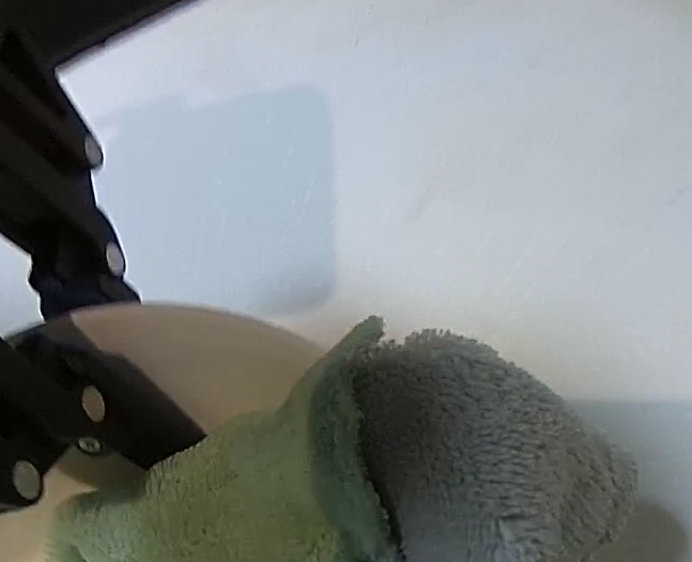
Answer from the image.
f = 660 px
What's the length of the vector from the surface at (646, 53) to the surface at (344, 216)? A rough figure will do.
17 cm

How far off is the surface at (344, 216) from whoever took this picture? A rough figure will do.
25 cm

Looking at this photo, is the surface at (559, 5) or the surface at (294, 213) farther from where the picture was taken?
the surface at (559, 5)

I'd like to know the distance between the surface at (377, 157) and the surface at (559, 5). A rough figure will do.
15 cm

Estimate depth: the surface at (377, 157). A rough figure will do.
27 cm

